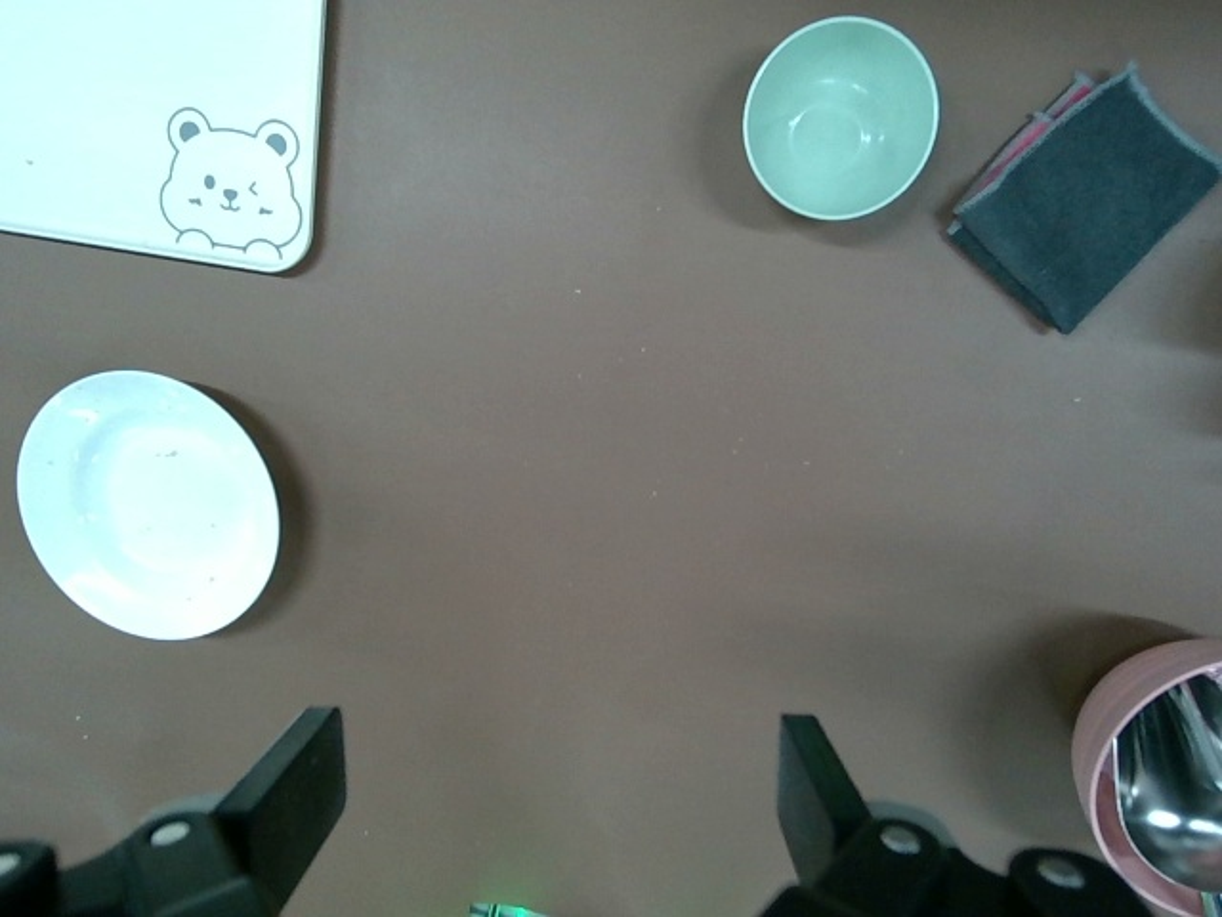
<question>Is the plate @ 146,495 more than 0.4m in width? Return a boolean.</question>
<answer>false</answer>
